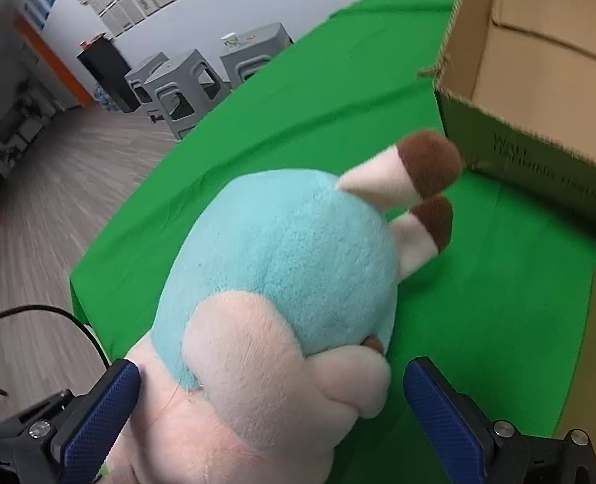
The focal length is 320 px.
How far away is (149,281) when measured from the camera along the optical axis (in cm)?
31.3

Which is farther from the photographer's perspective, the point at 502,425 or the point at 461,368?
the point at 461,368

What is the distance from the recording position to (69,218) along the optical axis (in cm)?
243.6

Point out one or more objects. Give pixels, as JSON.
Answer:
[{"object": "open cardboard box", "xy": [569, 60]}]

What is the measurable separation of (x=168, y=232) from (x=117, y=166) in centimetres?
272.1

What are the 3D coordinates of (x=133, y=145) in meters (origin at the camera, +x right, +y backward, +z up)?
(-1.536, -2.630, 0.948)

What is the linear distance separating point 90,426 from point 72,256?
2607mm

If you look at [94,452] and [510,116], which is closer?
[94,452]

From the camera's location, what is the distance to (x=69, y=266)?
1.993 m

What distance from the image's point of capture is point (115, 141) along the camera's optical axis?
293.6 cm

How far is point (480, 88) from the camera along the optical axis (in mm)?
245

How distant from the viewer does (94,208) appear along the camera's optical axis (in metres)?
2.283

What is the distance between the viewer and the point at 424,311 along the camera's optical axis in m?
0.204

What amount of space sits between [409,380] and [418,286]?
118 mm

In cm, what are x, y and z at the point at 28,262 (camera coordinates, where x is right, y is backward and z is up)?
(-279.5, -242.7, -15.0)

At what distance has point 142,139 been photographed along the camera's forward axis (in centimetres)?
261.6

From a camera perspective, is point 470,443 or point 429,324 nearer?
point 470,443

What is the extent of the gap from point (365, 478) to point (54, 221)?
140.01 inches
